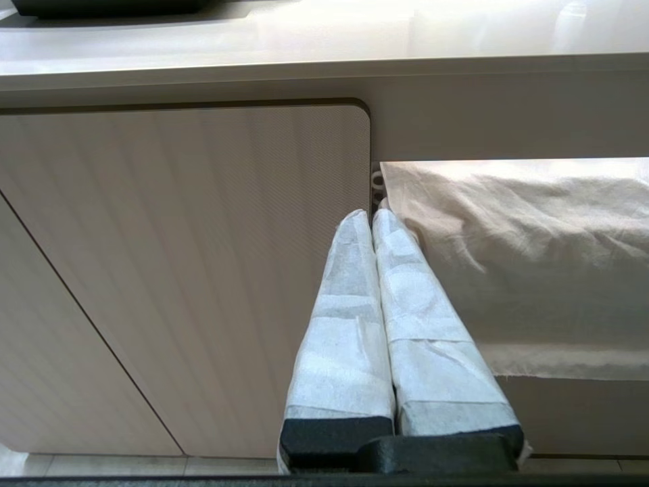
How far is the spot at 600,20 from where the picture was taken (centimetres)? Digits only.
42.3
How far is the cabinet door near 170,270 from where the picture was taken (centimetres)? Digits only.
56.0
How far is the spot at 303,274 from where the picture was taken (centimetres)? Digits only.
55.2
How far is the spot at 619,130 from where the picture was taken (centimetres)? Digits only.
41.1
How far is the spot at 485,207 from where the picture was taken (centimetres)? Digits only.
69.5
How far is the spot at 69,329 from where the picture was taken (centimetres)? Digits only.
67.0
